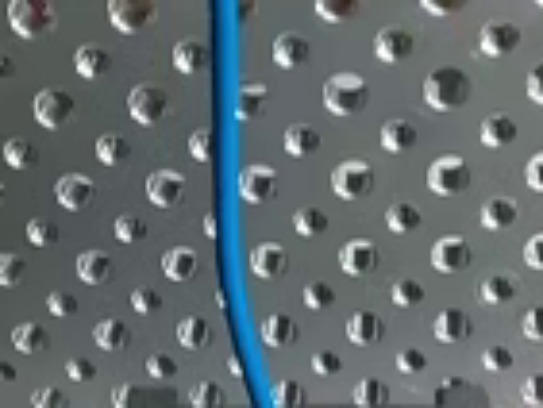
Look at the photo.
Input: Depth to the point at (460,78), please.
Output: About 23.3 centimeters
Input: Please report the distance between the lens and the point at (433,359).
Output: About 27.0 centimeters
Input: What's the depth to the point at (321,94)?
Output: About 23.5 centimeters
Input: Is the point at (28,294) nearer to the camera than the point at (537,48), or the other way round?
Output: The point at (537,48)
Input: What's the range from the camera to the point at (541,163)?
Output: About 24.7 centimeters
